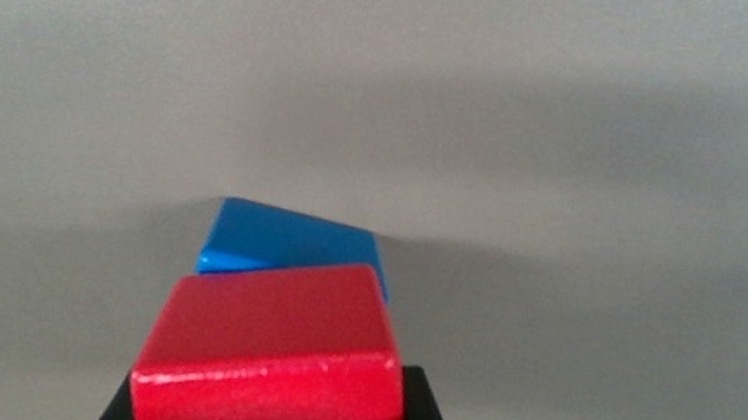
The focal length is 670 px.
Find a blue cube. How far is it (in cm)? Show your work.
Position in the image: (292, 243)
Edges: (208, 234), (380, 258)
Size in pixels = sqrt((380 - 208)^2 + (258 - 234)^2) = 174 px
Actual size: about 5.3 cm
Depth = focal length * actual size / size in pixels = 670 * 5.3 / 174 = 20.4 cm
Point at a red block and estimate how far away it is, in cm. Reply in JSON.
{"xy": [266, 412], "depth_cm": 12.6}
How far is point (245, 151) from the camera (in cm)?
21.2
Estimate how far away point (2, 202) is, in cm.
21.6
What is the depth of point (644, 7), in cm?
20.2
